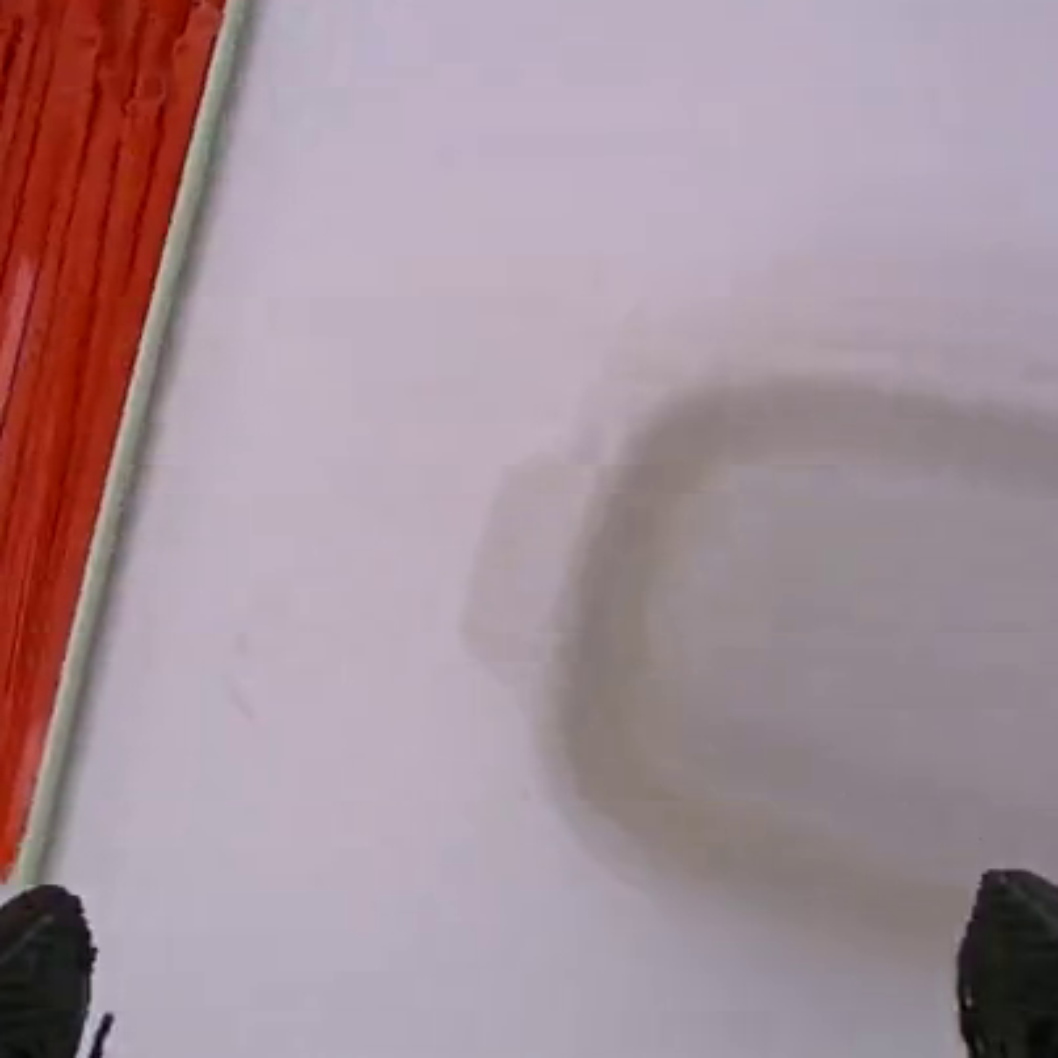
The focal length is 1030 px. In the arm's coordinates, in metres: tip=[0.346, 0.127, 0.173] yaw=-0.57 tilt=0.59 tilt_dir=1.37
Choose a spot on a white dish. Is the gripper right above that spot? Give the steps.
White dish: at (941, 652)
Spot straight below the gripper: (703, 747)
Error right in the image ≈ 0.065 m
Error up in the image ≈ 0.026 m
Image right, in the arm's axes = (cos(yaw), sin(yaw)) = (cos(-0.57), sin(-0.57)) = (0.842, -0.540)
Image up, in the arm's axes = (-sin(yaw), cos(yaw)) = (0.540, 0.842)
Move = error right × image right + error up × image up = 0.065 × (0.842, -0.540) + 0.026 × (0.540, 0.842) = (0.069, -0.013) m
Goal = tip + move = (0.346, 0.127) + (0.069, -0.013) = (0.415, 0.114) m
Length of the move = √(0.069² + (-0.013)²) = 0.070 m
Lined up (within 0.02 m)? 0.070 ≥ 0.02, so no
